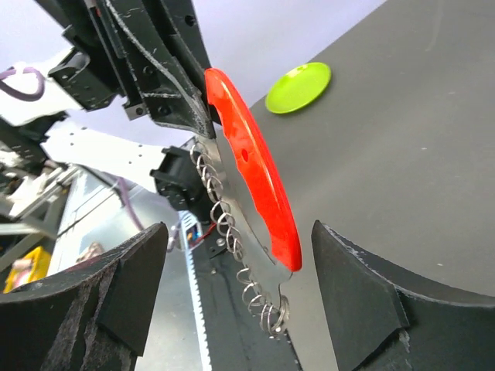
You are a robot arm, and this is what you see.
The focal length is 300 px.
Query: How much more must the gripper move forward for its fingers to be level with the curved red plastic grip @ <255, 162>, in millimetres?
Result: 17 millimetres
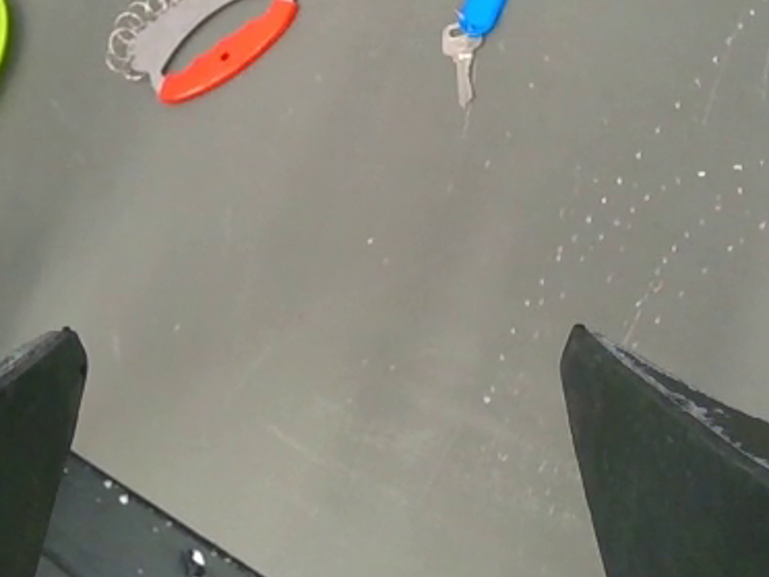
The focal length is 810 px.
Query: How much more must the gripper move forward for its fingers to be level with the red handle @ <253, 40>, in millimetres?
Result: 365 millimetres
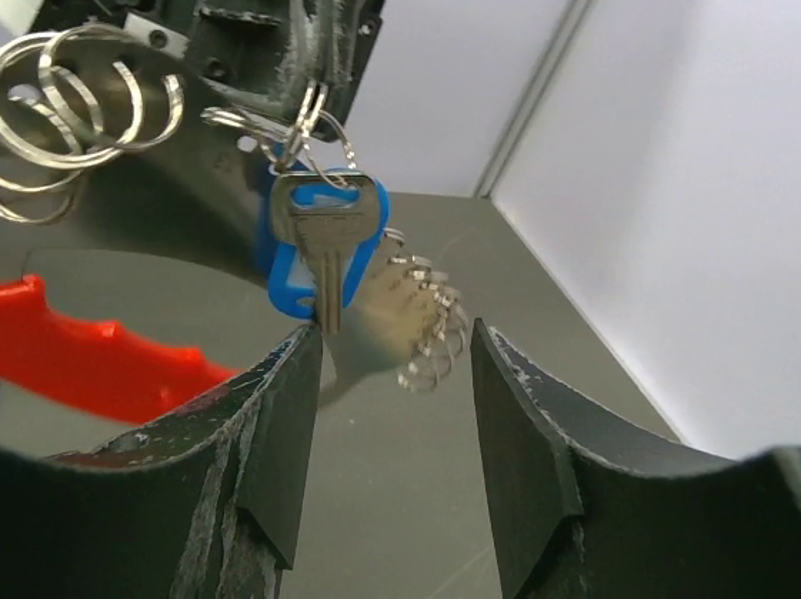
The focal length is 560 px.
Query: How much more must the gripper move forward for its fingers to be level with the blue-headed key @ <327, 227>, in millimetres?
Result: 7 millimetres
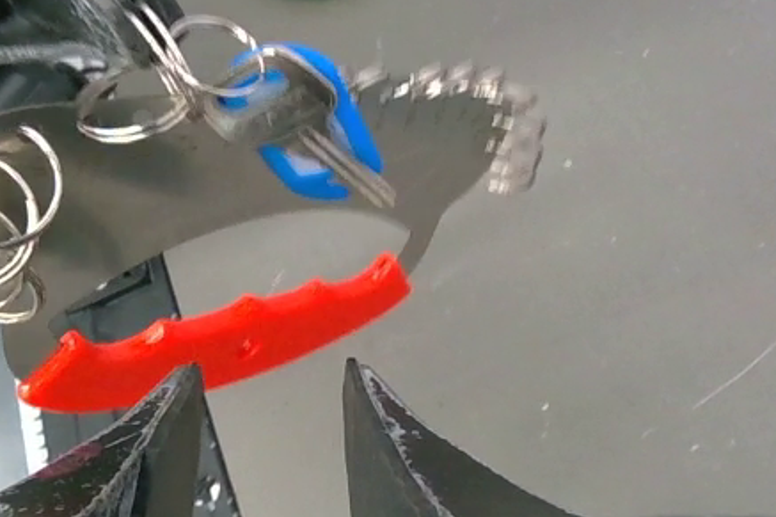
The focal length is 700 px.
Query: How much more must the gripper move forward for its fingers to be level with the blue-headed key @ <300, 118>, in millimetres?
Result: 27 millimetres
